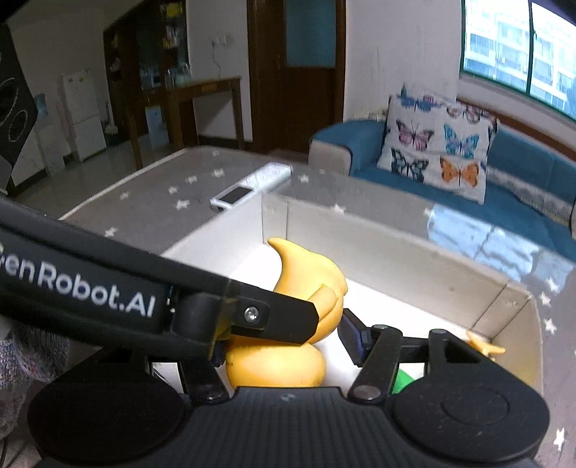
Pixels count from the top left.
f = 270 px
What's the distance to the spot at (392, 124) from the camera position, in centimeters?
About 128.6 cm from the camera.

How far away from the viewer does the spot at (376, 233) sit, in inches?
Close to 8.5 in.

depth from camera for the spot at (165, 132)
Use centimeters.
About 326.9 cm.

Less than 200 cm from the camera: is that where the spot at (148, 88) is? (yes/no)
no

